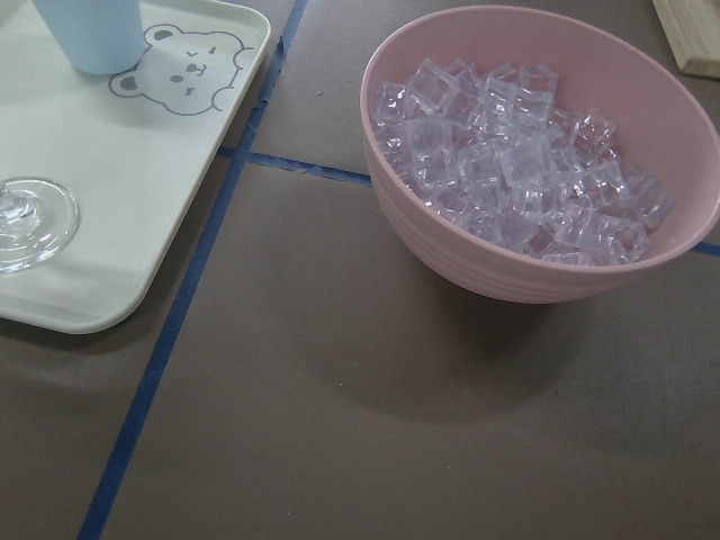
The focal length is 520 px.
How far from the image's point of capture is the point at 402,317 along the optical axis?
1.041 feet

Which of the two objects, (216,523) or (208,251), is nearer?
(216,523)

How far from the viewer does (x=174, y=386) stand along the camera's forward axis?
0.922 feet

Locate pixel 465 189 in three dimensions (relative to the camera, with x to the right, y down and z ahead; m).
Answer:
(0.059, -0.048, 0.298)

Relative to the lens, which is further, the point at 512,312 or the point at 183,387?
the point at 512,312

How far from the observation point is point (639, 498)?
0.28 m

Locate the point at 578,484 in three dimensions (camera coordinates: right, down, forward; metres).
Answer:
(0.115, 0.112, 0.276)

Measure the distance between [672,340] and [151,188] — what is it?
349mm

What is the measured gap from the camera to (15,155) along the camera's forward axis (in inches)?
13.69

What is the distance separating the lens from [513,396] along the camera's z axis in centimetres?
29.8

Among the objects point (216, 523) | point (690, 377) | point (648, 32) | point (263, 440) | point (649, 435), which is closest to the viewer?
point (216, 523)

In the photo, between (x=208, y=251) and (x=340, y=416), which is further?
(x=208, y=251)

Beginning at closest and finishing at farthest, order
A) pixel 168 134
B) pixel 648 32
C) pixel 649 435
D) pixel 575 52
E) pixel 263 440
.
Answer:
pixel 263 440 → pixel 649 435 → pixel 575 52 → pixel 168 134 → pixel 648 32

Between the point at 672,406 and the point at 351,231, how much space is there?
22.0 centimetres

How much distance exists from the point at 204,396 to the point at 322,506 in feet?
0.28

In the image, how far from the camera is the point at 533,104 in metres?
0.34

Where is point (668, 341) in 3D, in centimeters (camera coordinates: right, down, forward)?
(19.4, 4.3, 32.9)

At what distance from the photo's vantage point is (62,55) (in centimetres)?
40.2

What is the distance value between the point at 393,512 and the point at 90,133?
1.036ft

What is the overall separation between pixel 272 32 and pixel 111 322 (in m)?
0.29

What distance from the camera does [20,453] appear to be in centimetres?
25.5

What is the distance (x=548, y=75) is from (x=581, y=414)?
0.22 meters

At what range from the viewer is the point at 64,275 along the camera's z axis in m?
0.31
